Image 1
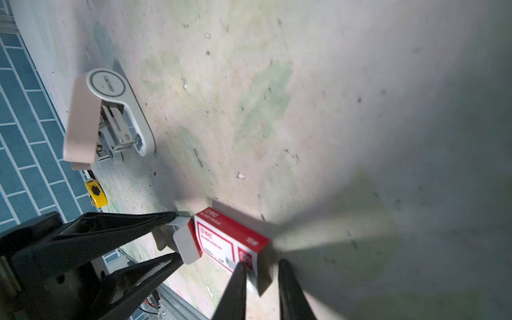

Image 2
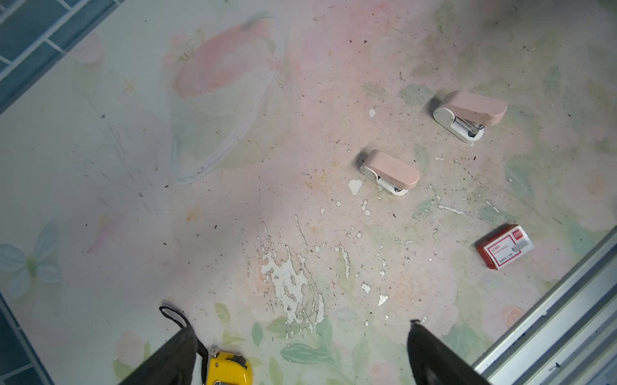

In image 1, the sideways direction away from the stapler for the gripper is right.
